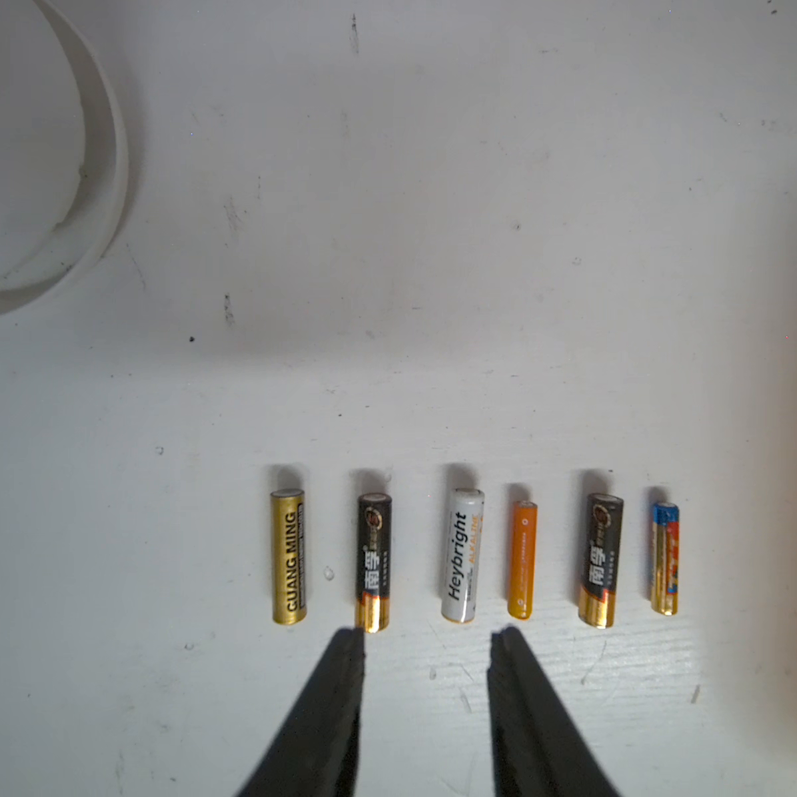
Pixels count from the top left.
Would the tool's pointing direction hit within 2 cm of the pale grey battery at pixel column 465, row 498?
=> Nope
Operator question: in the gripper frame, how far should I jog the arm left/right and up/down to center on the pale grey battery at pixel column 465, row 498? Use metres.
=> Right: 0.014 m, down: 0.028 m
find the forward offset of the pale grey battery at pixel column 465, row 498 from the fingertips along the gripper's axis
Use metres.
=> 0.080 m
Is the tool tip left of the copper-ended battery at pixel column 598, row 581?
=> Yep
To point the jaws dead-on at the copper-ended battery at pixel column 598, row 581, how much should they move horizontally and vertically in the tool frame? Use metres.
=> Right: 0.068 m, down: 0.058 m
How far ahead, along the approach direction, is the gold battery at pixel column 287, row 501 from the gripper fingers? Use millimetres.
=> 77 mm
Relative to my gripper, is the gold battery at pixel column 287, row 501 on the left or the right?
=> Left
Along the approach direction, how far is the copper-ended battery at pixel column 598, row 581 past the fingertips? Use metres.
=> 0.067 m
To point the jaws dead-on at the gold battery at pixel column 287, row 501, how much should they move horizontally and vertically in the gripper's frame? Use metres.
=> Left: 0.057 m, down: 0.027 m
